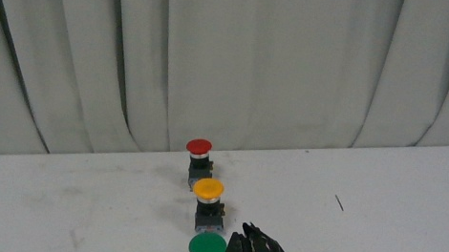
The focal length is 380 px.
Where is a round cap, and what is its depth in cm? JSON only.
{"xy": [207, 245], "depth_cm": 38.5}
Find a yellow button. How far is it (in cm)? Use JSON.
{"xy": [207, 188], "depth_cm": 46.9}
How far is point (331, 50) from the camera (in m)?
0.576
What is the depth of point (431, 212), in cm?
52.9
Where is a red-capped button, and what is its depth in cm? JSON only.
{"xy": [199, 145], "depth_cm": 56.7}
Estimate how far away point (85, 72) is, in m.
0.595
